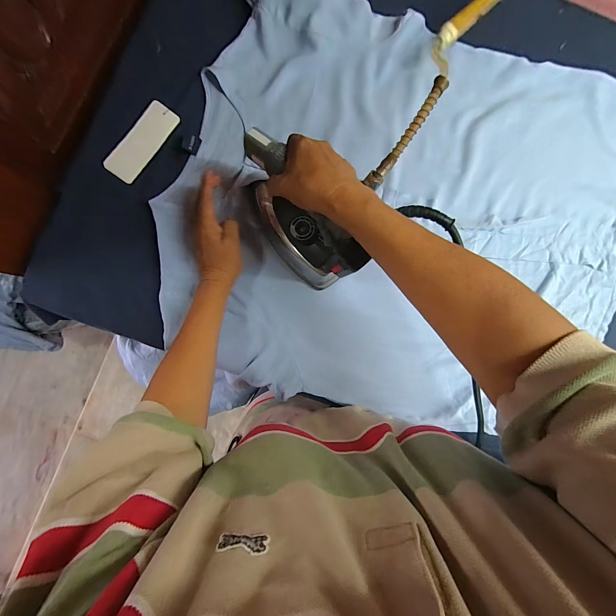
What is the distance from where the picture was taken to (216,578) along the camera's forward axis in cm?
15.8

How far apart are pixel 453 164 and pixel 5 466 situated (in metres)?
1.927

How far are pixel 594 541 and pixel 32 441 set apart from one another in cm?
178.7

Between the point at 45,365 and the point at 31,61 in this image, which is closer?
the point at 31,61

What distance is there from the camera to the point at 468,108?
461 millimetres

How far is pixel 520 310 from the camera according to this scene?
19.3cm

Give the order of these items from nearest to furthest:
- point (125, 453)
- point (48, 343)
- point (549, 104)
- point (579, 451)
point (579, 451) → point (125, 453) → point (549, 104) → point (48, 343)

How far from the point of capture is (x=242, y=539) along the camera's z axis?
0.580 feet

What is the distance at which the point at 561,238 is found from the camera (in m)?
0.458

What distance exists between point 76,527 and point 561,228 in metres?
0.681

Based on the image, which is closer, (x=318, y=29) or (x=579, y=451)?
(x=579, y=451)

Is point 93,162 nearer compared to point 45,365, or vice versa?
point 93,162

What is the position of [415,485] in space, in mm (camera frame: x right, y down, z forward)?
(78, 129, 208)

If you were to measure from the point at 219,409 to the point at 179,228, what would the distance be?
53.0 centimetres

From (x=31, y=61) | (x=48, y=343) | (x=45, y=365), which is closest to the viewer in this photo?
(x=31, y=61)

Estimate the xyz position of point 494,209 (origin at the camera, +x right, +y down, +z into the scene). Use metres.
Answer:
(0.298, -0.157, 0.456)

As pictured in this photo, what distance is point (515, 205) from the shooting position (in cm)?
45.8

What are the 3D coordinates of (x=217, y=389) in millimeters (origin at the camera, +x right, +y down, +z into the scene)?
(-239, 215, 758)

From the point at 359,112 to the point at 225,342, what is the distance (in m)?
0.405

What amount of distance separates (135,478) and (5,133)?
45.0cm

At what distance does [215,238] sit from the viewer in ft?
1.162

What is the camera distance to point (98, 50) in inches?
15.65

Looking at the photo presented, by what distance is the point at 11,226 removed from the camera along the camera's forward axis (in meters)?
0.408
